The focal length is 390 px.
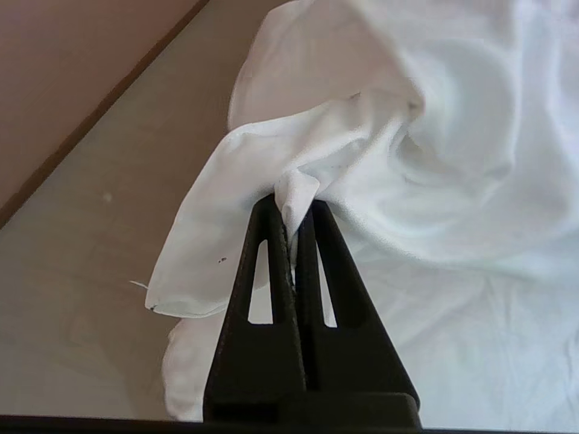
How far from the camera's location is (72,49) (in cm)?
102.6

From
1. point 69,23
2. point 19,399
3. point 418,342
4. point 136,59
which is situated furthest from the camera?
point 136,59

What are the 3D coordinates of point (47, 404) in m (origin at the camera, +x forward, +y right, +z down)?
(0.746, -0.493, 0.382)

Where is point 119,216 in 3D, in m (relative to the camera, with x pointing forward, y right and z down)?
(1.050, -0.473, 0.000)

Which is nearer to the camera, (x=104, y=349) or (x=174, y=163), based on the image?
(x=104, y=349)

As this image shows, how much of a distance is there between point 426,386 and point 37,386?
0.80m

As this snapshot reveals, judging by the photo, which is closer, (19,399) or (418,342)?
(418,342)

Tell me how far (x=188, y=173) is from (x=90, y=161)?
0.999 ft

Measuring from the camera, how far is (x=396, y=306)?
1.215ft

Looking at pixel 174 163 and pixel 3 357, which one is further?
pixel 174 163

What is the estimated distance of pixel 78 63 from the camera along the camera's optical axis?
1.07 meters

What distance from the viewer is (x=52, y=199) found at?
1051 millimetres

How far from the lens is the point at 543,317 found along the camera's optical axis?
0.37 metres

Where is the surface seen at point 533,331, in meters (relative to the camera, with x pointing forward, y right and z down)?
(0.365, 0.213, 0.102)

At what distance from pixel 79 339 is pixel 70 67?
2.407ft

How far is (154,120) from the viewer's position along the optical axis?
1.31m

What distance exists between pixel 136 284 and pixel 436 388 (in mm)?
782

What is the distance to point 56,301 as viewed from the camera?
878 mm

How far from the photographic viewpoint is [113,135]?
1236mm

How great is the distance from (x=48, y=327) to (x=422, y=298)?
83.2cm

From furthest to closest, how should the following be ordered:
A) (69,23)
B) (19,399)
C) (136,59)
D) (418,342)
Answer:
(136,59), (69,23), (19,399), (418,342)

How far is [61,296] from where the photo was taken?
0.89 metres

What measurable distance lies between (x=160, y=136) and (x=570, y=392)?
1208 millimetres
